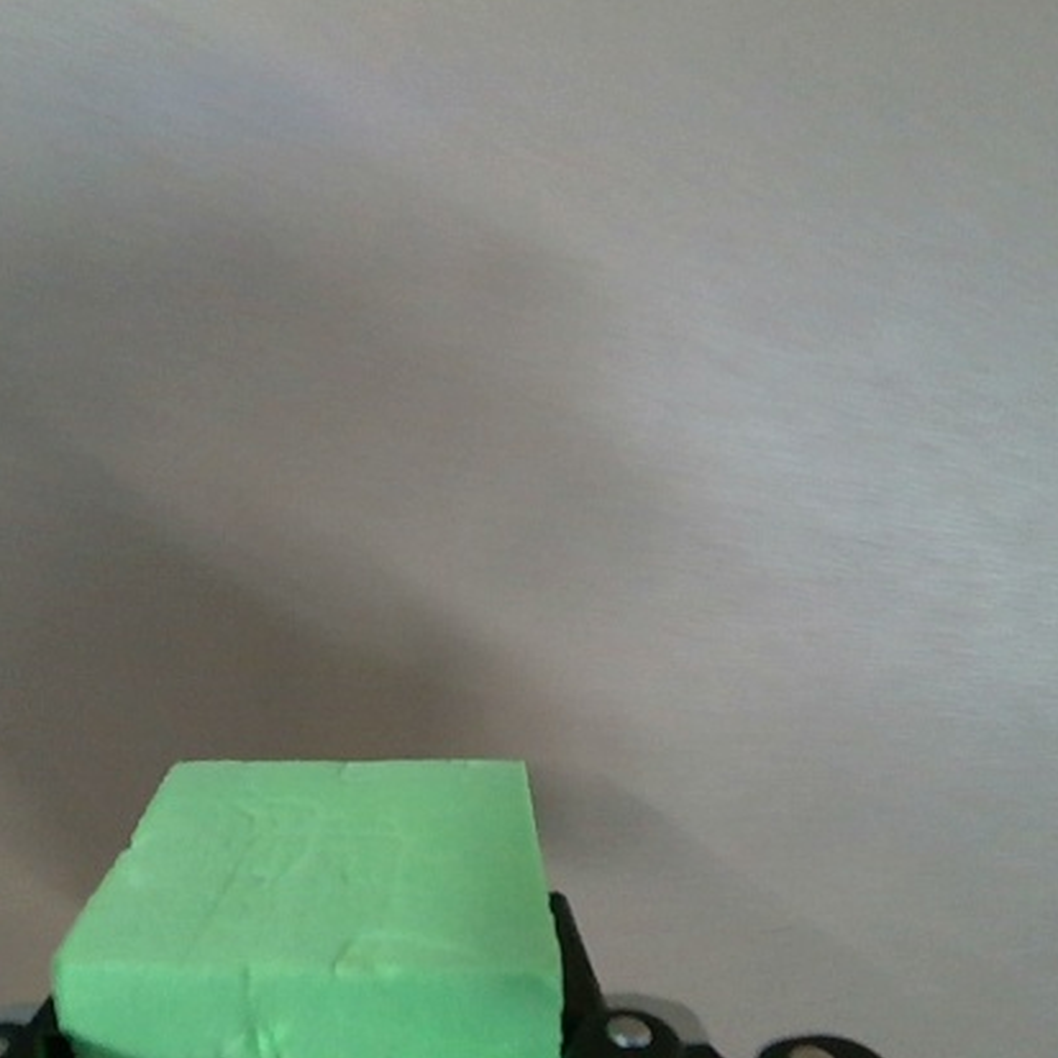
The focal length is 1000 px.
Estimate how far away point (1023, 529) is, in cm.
17.8
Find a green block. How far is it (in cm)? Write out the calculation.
Pixel: (308, 977)
Opposite edges: (55, 970), (559, 970)
Apparent span = 559 - 55 = 504 px
Actual span ≈ 5.6 cm
Depth = focal length · actual span / apparent span = 1000 · 5.6 / 504 = 11.1 cm
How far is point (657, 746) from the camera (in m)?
0.193
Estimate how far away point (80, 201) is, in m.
0.184
